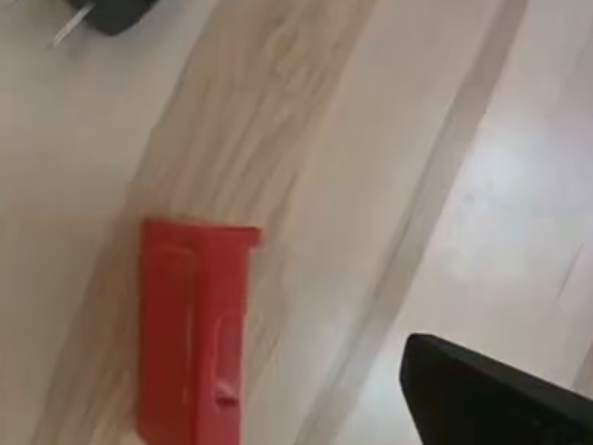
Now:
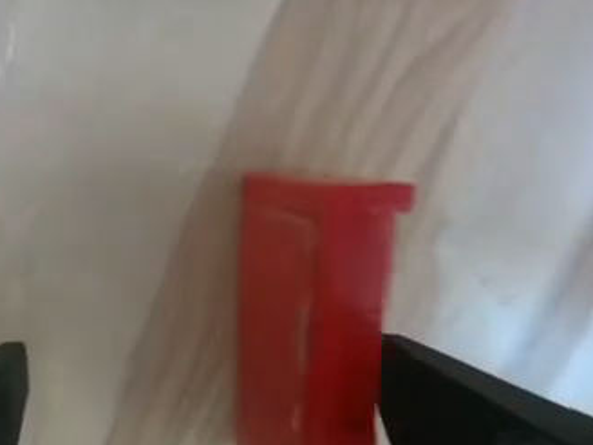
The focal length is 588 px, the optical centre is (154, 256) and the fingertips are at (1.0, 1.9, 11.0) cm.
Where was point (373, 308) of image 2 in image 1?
[237, 318]
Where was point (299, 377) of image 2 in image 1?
[187, 366]
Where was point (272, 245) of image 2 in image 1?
[165, 270]
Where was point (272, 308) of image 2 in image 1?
[166, 317]
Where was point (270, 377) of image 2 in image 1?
[165, 369]
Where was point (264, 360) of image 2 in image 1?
[161, 358]
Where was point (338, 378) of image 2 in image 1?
[216, 368]
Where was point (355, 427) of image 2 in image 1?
[227, 403]
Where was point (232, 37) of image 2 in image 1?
[135, 119]
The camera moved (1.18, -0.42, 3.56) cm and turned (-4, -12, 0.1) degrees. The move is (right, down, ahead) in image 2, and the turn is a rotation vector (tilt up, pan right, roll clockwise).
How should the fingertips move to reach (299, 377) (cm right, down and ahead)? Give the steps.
Match in image 1: (187, 366)
Lens distortion: small
With the camera's turn undone = (187, 366) rotated by (4, 12, -0.1) degrees = (313, 327)
Disparity in y = 327 − 377 = -50 px
Pixels from centre = 327 − 256 = 71 px
Depth = (focal length × move down − pixels from centre × move ahead) / disparity = (588 × (-0.42) − 71 × 3.56) / (-50) = (-246.96 − 252.76) / (-50) = -499.72 / (-50) = 10.0 cm
Right of the camera = (x − centre x) × depth / focal length = (299 − 154) × 10.0 / 588 = 2.5 cm
Down from the camera = (y − centre y) × depth / focal length = (377 − 256) × 10.0 / 588 = 2.1 cm
From the fingertips = (right, down, depth) − fingertips = (2.5, 2.1, 10.0) − (1.0, 1.9, 11.0) = (1.5, 0.2, -1.0) cm
Between the fingers? yes
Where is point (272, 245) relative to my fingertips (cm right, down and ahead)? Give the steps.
Match in image 1: (165, 270)
Lens distortion: small
With the camera's turn undone = (165, 270) rotated by (4, 12, -0.1) degrees = (291, 228)
Disparity in x = 291 − 272 = 19 px
Pixels from centre = 291 − 154 = 137 px
Depth = (focal length × move right − pixels from centre × move ahead) / disparity = (588 × 1.18 − 137 × 3.56) / 19 = (693.84 − 487.72) / 19 = 206.12 / 19 = 10.8 cm
Right of the camera = (x − centre x) × depth / focal length = (272 − 154) × 10.8 / 588 = 2.2 cm
Down from the camera = (y − centre y) × depth / focal length = (245 − 256) × 10.8 / 588 = -0.2 cm
From the fingertips = (right, down, depth) − fingertips = (2.2, -0.2, 10.8) − (1.0, 1.9, 11.0) = (1.2, -2.1, -0.2) cm
Between the fingers? no
